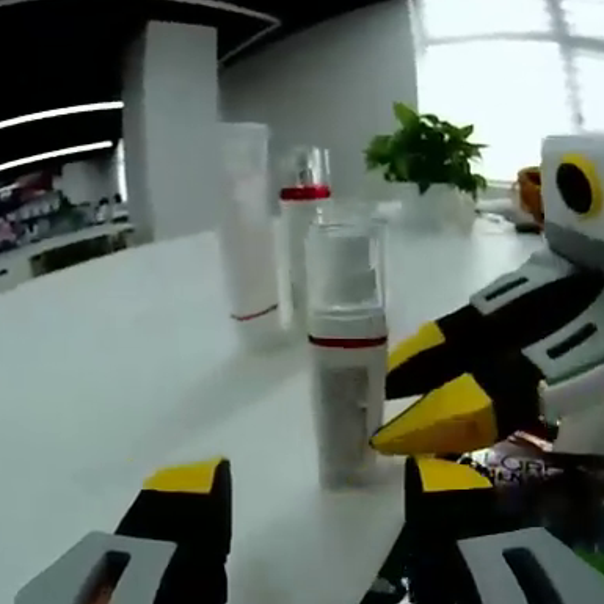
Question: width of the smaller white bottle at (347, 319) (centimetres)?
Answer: roughly 2.8 cm

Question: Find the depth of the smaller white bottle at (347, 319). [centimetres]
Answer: roughly 11.4 cm

